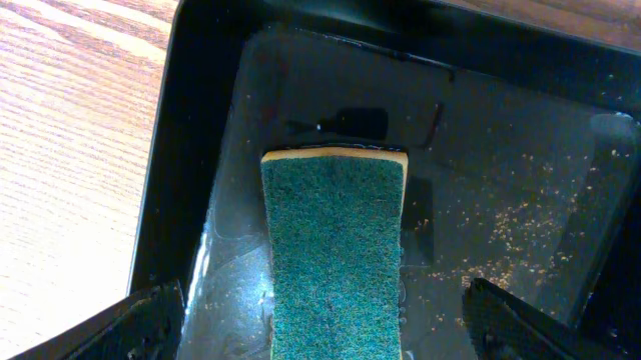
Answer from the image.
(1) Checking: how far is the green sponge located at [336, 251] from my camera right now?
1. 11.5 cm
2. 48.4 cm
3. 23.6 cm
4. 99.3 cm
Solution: 1
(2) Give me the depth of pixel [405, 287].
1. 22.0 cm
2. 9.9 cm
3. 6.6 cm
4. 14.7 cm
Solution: 4
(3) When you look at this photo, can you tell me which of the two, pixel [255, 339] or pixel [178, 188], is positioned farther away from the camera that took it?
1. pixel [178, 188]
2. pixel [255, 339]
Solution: 2
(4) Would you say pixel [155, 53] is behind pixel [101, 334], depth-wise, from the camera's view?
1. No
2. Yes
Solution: 2
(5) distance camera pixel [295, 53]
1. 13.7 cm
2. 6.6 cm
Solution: 1
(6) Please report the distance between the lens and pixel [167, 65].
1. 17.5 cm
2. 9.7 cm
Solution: 2
